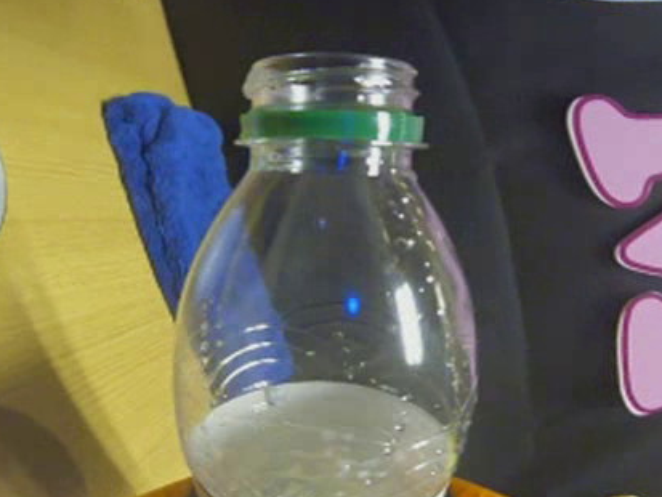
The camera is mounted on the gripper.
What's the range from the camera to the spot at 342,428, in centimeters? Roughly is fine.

9 cm

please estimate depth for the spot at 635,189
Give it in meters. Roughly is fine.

0.40 m

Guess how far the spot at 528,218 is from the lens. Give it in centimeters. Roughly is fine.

45 cm

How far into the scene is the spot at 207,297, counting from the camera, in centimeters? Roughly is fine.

9 cm

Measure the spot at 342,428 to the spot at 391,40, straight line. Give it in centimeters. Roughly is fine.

46 cm

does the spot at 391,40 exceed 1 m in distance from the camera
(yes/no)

no

